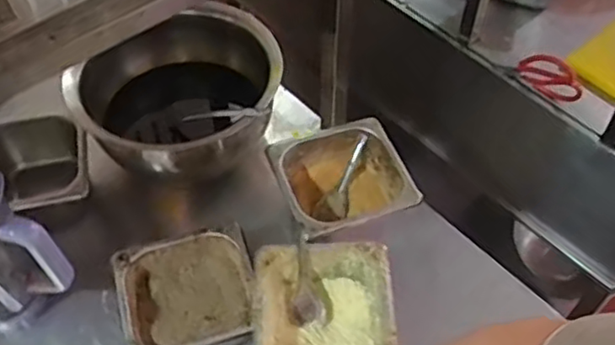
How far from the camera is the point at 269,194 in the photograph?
1.108 meters

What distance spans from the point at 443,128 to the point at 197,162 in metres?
0.642

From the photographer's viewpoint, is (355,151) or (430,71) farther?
(430,71)

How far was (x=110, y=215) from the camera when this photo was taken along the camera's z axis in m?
1.049

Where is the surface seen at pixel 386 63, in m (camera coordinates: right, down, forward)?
(0.175, -0.241, 1.423)

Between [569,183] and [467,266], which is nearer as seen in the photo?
[467,266]

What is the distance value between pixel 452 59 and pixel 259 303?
0.701 metres

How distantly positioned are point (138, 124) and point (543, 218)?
83.1cm

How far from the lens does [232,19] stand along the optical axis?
1008 millimetres

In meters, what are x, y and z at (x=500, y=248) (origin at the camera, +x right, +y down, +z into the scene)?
(0.469, 0.186, 1.550)

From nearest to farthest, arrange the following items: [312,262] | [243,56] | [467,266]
[312,262], [467,266], [243,56]

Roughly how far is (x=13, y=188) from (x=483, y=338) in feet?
2.699

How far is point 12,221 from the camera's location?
2.431 feet

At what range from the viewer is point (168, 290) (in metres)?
0.887

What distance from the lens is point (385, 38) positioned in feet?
4.518

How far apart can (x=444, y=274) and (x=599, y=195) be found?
444 mm

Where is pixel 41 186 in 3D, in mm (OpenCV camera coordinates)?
(-428, 23, 1071)

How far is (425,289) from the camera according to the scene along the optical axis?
0.949m

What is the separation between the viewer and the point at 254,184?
1.123 m

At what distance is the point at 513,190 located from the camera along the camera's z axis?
1.345 meters

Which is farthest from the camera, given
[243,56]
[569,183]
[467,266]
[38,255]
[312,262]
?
[569,183]

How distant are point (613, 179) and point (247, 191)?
0.651 meters

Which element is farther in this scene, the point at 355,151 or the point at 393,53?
the point at 393,53
